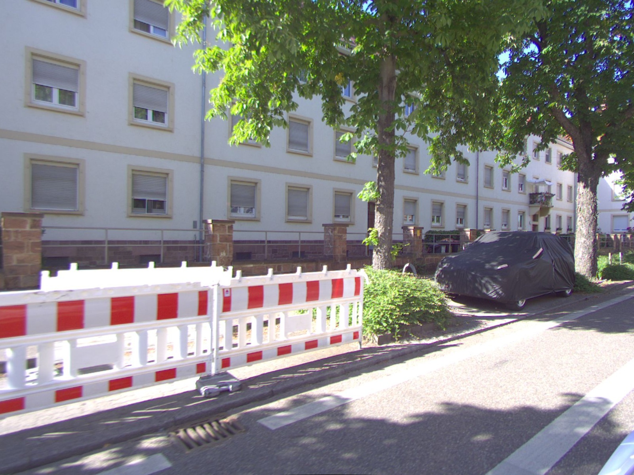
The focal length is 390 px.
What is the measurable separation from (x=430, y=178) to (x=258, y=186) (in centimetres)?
1192

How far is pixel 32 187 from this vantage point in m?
12.0

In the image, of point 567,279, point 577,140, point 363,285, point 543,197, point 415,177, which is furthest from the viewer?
point 543,197

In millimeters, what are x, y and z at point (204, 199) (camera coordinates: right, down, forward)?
(-4271, -1406, 15083)

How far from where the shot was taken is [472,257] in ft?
28.2

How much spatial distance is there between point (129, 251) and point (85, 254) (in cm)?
128

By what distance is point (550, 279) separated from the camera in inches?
345

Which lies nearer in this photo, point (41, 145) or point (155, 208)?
point (41, 145)

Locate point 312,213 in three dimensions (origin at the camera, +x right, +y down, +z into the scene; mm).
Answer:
(-168, -1095, 18257)

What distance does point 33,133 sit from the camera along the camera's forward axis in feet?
38.9

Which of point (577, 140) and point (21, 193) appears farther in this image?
point (577, 140)

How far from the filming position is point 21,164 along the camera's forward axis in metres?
11.7

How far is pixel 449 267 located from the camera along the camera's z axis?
8714 millimetres

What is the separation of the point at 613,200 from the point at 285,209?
35.8 m

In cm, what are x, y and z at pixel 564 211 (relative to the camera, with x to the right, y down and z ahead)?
(2371, -238, 3685)

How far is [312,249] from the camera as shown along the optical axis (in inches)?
718

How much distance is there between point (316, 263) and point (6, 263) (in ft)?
21.6

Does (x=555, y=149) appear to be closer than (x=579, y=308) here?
No

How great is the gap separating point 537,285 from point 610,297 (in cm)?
292

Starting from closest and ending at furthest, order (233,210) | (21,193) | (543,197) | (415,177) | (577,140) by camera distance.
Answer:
(21,193)
(577,140)
(233,210)
(415,177)
(543,197)

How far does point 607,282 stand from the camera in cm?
1178

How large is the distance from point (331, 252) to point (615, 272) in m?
9.97

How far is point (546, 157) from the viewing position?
1345 inches
